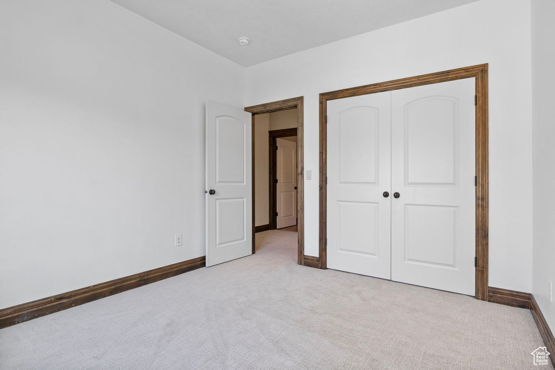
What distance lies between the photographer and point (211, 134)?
11.8ft

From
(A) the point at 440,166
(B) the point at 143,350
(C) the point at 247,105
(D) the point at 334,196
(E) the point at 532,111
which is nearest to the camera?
(B) the point at 143,350

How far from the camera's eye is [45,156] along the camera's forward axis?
2299mm

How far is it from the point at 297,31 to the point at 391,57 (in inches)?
41.1

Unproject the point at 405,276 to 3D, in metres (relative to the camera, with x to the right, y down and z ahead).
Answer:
(1.29, 0.93, 2.97)

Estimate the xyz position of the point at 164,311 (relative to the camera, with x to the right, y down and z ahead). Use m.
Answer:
(-0.90, 1.00, 2.33)

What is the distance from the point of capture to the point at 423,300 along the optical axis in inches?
100

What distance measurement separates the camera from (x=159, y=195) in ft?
10.3

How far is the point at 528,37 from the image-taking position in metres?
2.43

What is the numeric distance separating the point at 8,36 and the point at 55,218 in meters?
1.38

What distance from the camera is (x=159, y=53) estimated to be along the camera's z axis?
312 cm

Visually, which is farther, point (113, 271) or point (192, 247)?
point (192, 247)

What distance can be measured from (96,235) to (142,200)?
1.73 ft

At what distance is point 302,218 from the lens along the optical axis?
12.0 ft

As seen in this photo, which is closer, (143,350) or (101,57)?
(143,350)

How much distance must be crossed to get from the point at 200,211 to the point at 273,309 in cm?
167

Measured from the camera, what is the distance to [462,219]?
2.69 m

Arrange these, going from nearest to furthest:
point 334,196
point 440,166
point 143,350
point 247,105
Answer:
point 143,350, point 440,166, point 334,196, point 247,105

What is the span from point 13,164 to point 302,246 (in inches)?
112

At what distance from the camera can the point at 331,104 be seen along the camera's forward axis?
11.3ft

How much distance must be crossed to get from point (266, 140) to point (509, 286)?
16.1 feet

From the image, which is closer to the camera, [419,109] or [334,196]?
[419,109]

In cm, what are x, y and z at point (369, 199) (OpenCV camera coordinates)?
(100, 15, 320)
